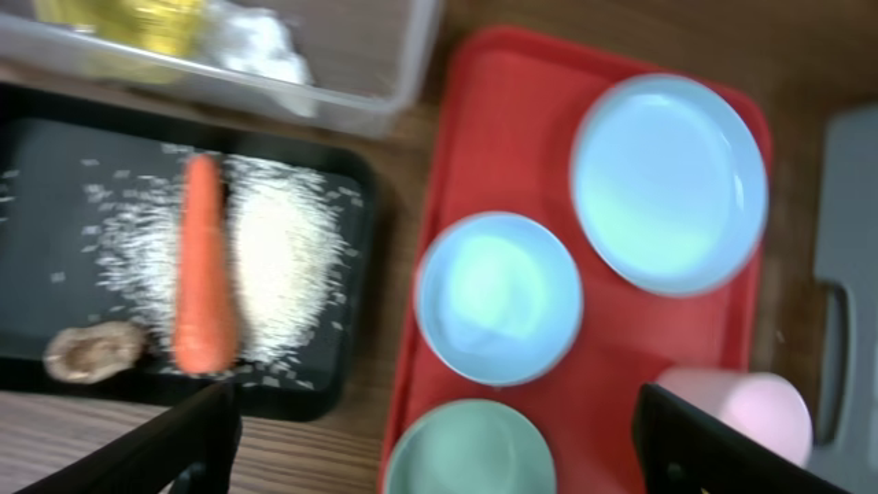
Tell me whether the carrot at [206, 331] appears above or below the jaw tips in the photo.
Above.
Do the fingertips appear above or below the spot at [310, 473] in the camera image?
Above.
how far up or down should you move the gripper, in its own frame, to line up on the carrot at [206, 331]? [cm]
Down by 10.1 cm.
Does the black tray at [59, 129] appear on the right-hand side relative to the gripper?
No.
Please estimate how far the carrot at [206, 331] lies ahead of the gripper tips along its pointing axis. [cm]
About 16.1 cm.
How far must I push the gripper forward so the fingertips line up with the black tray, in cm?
About 24.6 cm.
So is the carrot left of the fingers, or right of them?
Left.
